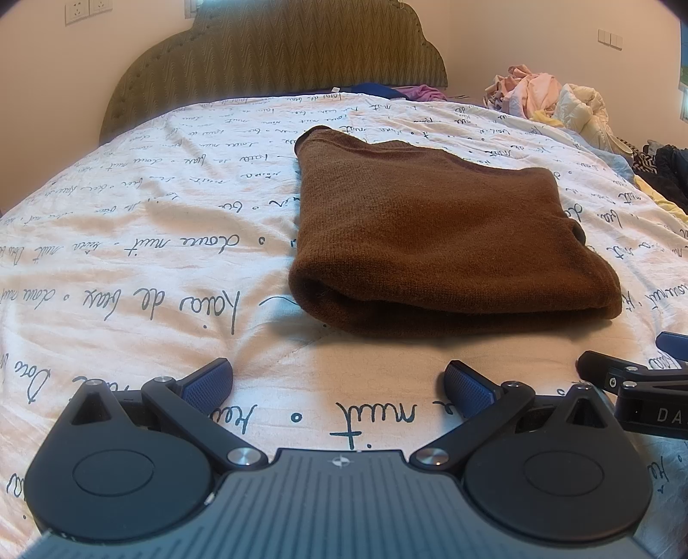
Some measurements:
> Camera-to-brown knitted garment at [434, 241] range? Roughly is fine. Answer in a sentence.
The camera's distance to the brown knitted garment at [434, 241] comes out to 162mm.
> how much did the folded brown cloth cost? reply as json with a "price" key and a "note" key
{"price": null, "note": "can't tell the price from a photo"}
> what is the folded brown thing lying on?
it's lying on a bed covered with a white sheet that has writing printed on it.
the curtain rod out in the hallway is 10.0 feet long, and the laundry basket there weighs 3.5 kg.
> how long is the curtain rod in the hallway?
the curtain rod in the hallway is 10.0 feet long.
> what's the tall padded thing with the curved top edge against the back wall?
a bed headboard
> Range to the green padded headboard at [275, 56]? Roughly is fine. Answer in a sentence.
Measured from the camera, the green padded headboard at [275, 56] is 994mm away.
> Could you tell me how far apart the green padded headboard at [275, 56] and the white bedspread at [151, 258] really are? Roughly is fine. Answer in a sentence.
The actual distance between the green padded headboard at [275, 56] and the white bedspread at [151, 258] is close to 1202mm.
